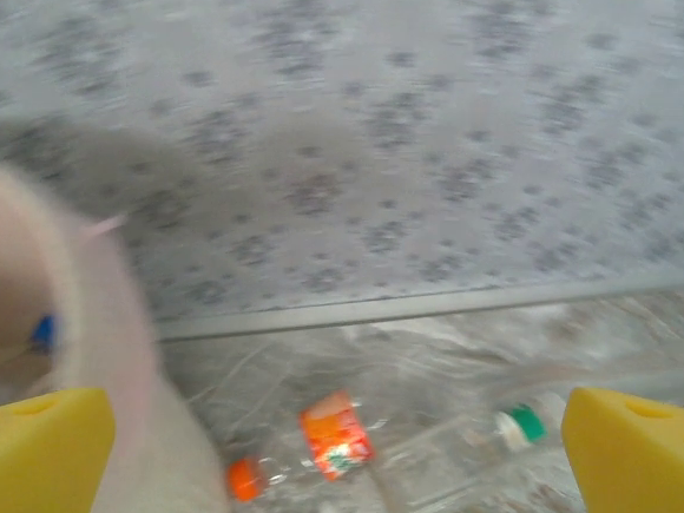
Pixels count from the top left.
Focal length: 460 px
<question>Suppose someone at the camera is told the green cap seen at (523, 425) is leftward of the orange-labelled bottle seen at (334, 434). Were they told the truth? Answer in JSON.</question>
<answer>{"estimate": "no"}</answer>
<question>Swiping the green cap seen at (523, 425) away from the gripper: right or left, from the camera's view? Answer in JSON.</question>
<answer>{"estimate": "right"}</answer>
